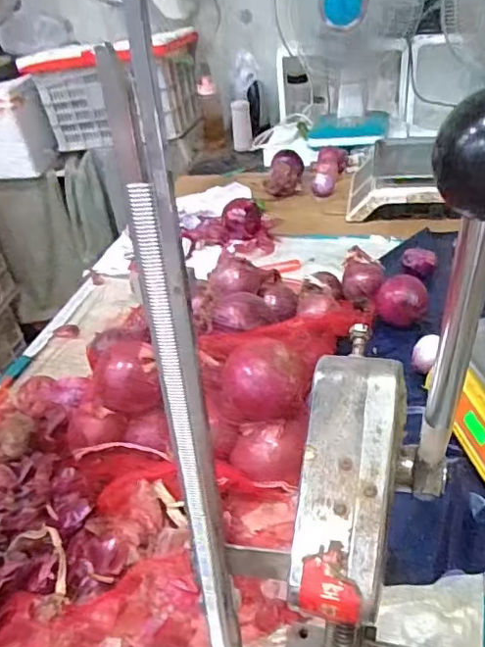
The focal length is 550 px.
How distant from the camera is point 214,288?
0.940 m

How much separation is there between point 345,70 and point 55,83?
31.49 inches

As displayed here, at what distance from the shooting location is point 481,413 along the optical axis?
0.674 meters

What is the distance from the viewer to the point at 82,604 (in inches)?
22.41

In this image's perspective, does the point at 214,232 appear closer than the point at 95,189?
Yes

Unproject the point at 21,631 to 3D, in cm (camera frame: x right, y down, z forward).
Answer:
(-23.0, 32.1, 54.6)

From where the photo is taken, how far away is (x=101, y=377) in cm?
76.2

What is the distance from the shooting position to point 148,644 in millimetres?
533

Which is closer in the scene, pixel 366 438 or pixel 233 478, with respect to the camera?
pixel 366 438

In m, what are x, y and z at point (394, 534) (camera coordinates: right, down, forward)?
(0.179, 0.249, 0.616)

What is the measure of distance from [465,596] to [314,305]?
1.738 ft

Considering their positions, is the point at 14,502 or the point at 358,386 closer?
the point at 358,386

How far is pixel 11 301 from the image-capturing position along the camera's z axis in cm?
233.1

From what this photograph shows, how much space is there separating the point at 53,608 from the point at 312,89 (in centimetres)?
153.5

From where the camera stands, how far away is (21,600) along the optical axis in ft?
1.841

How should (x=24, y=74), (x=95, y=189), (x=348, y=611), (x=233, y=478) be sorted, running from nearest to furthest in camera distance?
(x=348, y=611), (x=233, y=478), (x=24, y=74), (x=95, y=189)

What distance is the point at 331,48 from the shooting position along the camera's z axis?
1589 millimetres

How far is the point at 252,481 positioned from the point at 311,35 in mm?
1324

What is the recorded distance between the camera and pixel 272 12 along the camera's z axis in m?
1.587

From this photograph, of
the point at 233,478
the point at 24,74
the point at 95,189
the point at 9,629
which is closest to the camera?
the point at 9,629

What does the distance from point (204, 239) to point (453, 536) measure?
2.812 feet

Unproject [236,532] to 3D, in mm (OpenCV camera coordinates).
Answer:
(-7, 259, 655)

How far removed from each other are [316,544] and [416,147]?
124.8cm
